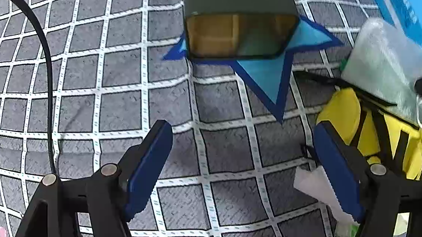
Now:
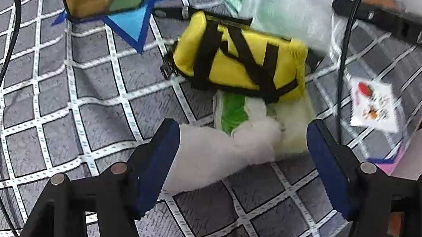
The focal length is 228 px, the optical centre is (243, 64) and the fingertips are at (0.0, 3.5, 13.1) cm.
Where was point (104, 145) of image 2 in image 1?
[238, 223]
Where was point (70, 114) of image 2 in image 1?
[199, 187]
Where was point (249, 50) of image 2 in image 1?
[388, 138]
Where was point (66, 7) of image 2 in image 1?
[185, 41]
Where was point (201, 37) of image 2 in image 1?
[355, 126]
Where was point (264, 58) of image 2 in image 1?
[397, 145]
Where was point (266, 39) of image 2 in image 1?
[400, 125]
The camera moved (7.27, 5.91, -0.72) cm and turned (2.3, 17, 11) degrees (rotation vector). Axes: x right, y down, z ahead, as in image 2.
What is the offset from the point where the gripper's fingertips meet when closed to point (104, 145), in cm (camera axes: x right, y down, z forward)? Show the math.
Match in image 1: (238, 223)
Lens distortion: too large to triangulate
Estimated depth ≈ 12.5 cm
Right of the camera ≈ -9.2 cm
Down from the camera ≈ 5.4 cm
Offset = (right, down, depth) - fingertips = (-9.2, 5.4, 12.5) - (0.0, 3.5, 13.1) = (-9.2, 1.9, -0.6) cm
Would closing now pinch that exact spot? no
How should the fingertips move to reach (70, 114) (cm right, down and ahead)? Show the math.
Match in image 1: (199, 187)
Lens distortion: large, but it mostly cancels out here
Without the rotation = (199, 187) rotated by (-2.3, -17, -11) degrees = (150, 225)
Disparity in y = 225 - 114 = 111 px
Pixels from centre = 225 - 64 = 161 px
Depth = (focal length × move down - pixels from centre × move ahead) / disparity = (228 × 5.91 - 161 × (-0.72)) / 111 = (1347.48 - (-115.92)) / 111 = 1463.4 / 111 = 13.2 cm
Right of the camera ≈ -12.9 cm
Down from the camera ≈ 3.8 cm
Offset = (right, down, depth) - fingertips = (-12.9, 3.8, 13.2) - (0.0, 3.5, 13.1) = (-12.9, 0.3, 0.1) cm
Would closing now pinch that exact spot? no
